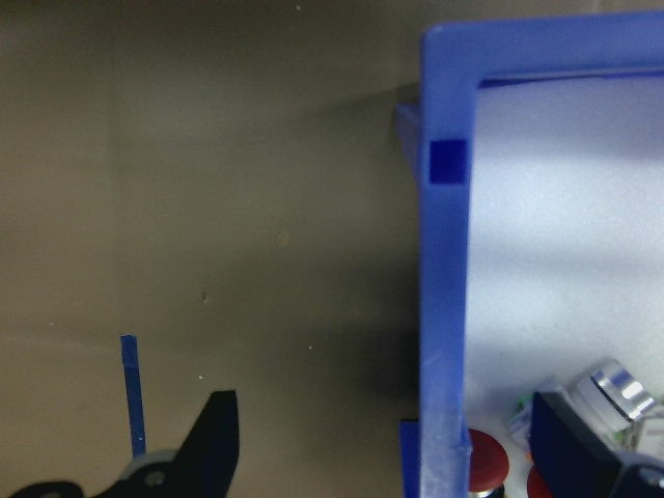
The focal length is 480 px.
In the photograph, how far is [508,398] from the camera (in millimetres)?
239

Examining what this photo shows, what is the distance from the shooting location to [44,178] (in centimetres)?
22.5

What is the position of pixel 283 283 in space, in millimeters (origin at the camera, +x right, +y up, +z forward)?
(-25, -17, 232)

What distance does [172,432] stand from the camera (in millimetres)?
266

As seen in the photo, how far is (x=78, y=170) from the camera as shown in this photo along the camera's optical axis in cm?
22.2

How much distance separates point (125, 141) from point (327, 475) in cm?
20.4

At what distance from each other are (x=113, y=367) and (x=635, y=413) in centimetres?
26.2

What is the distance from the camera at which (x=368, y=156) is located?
0.210m

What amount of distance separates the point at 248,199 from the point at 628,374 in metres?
0.196

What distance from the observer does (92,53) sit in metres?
0.205

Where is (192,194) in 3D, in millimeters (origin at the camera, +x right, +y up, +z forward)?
(-66, 25, 221)

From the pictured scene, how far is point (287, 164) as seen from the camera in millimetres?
214

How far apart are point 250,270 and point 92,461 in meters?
0.158

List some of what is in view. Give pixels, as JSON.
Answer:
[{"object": "box wall", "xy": [447, 312]}]

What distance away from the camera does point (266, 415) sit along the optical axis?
0.846 feet
